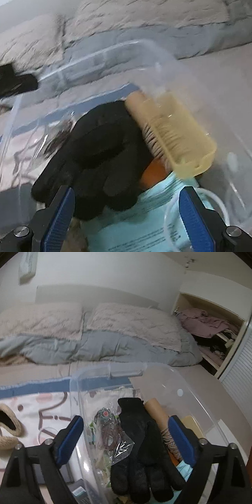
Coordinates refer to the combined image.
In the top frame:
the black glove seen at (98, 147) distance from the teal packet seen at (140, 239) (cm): 12.4
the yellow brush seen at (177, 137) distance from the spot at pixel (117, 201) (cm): 11.4
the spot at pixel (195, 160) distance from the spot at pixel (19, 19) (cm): 118.2
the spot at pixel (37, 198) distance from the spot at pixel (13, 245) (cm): 18.1
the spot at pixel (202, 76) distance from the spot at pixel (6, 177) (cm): 63.8
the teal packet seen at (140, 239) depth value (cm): 19.3
